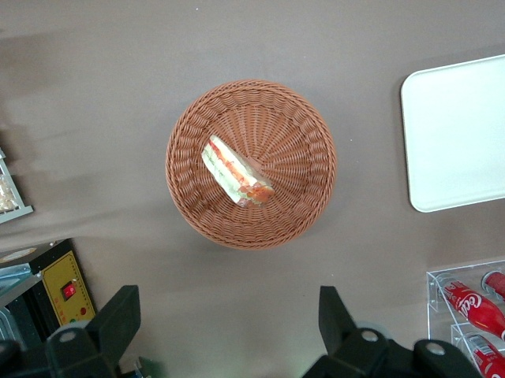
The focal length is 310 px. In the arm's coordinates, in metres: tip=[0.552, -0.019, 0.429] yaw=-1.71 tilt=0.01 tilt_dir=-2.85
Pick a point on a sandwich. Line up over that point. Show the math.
Sandwich: pixel (236, 172)
Where the gripper would land: (244, 193)
Error right in the image ≈ -0.012 m
Error up in the image ≈ 0.029 m
Image right, in the arm's axes = (cos(yaw), sin(yaw)) = (cos(-1.71), sin(-1.71)) = (-0.139, -0.990)
Image up, in the arm's axes = (-sin(yaw), cos(yaw)) = (0.990, -0.139)
Move = error right * image right + error up * image up = -0.012 * (-0.139, -0.990) + 0.029 * (0.990, -0.139) = (0.030, 0.008) m
New position = tip + move = (0.552, -0.019) + (0.030, 0.008) = (0.582, -0.011) m
Length of the move = sqrt(0.030^2 + 0.008^2) = 0.031 m
Lined up to begin with (within 0.02 m)? 0.031 >= 0.02, so no
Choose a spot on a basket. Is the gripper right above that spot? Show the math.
Basket: pixel (186, 186)
Where the gripper would land: (244, 193)
Error right in the image ≈ -0.106 m
Error up in the image ≈ -0.005 m, after correcting for the viewing angle (in raw pixels, the point is above the landing spot)
Image right, in the arm's axes = (cos(yaw), sin(yaw)) = (cos(-1.71), sin(-1.71)) = (-0.139, -0.990)
Image up, in the arm's axes = (-sin(yaw), cos(yaw)) = (0.990, -0.139)
Move = error right * image right + error up * image up = -0.106 * (-0.139, -0.990) + (-0.005) * (0.990, -0.139) = (0.010, 0.106) m
New position = tip + move = (0.552, -0.019) + (0.010, 0.106) = (0.562, 0.087) m
Length of the move = sqrt(0.010^2 + 0.106^2) = 0.106 m
Lined up (within 0.02 m)? 0.106 >= 0.02, so no
